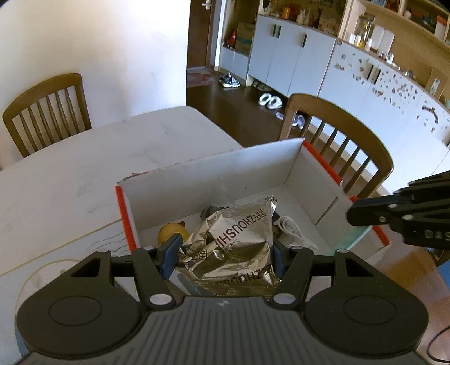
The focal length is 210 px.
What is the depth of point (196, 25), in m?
2.213
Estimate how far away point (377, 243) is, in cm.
21.5
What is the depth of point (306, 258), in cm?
9.0
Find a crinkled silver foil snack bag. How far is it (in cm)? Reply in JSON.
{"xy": [225, 257], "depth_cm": 11.4}
